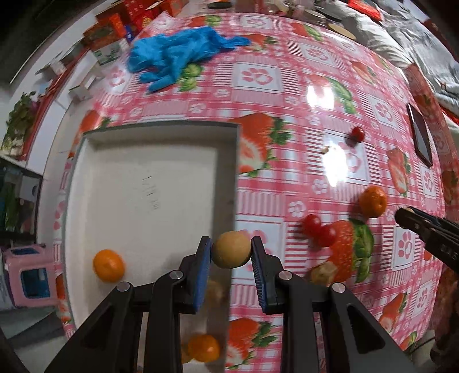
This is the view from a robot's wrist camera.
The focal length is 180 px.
Excluding the object nearer the left edge of the view, which one remains, the tan round fruit near x=231, y=248 or the small orange fruit near x=107, y=263?
the tan round fruit

If this photo were flipped left-to-right, would the small orange fruit near x=107, y=263 be to the right or left of the tan round fruit near x=231, y=248?
right

To drag the white tray near x=150, y=188 toward the middle of the image, which side of it do you hold, left or right?
right

